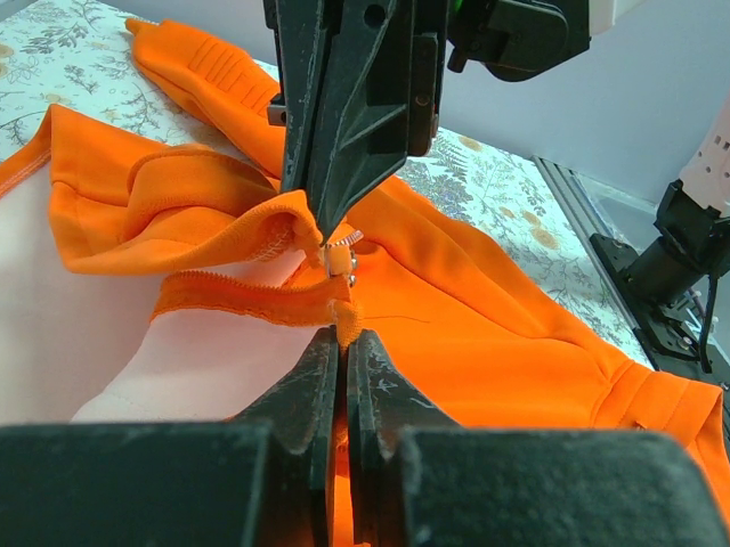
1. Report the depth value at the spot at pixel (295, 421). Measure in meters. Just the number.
0.078
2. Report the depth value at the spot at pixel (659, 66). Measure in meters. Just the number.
0.727
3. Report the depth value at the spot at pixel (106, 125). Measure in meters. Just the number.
0.371
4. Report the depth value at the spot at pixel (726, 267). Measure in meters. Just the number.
0.512
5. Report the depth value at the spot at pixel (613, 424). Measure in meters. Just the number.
0.376
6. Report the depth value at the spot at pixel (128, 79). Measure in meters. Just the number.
0.505
